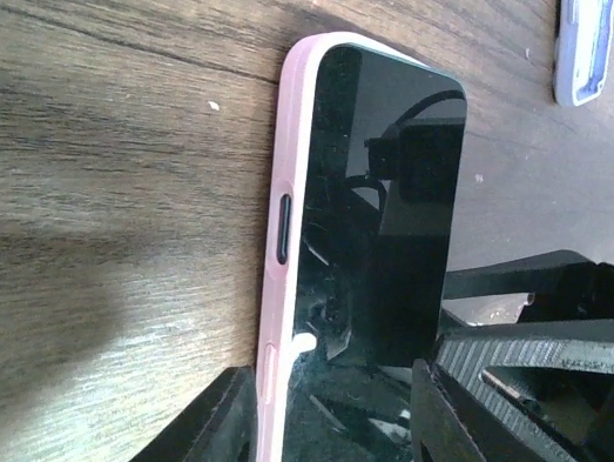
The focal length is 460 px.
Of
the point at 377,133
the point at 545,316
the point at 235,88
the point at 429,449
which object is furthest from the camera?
the point at 545,316

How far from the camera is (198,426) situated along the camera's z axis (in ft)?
0.22

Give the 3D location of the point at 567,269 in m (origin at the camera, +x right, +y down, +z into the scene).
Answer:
(0.107, 0.016, 0.183)

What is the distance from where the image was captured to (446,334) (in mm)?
141

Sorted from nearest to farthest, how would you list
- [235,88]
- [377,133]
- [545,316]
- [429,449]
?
[429,449] < [235,88] < [377,133] < [545,316]

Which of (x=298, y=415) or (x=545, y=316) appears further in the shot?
(x=545, y=316)

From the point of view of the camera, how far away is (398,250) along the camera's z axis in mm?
152

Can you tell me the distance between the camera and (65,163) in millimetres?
92

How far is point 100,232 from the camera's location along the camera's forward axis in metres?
0.10

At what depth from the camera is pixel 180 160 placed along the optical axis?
0.11 metres

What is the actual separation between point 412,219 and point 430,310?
0.129 ft

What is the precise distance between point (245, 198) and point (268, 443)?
0.07m

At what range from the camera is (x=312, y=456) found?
0.466ft

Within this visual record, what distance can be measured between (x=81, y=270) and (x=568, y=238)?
14.19 inches

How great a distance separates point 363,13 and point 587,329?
4.66 inches

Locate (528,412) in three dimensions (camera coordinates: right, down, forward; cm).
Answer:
(6.9, 5.6, 13.9)

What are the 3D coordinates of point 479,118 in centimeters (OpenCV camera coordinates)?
(8.1, -5.3, 21.1)

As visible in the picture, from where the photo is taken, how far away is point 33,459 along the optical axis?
0.319 feet

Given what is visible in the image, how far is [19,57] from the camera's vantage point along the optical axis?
0.08m

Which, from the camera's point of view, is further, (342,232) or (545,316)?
(545,316)

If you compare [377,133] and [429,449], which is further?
[377,133]

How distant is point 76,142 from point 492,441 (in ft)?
0.29

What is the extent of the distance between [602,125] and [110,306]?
408mm
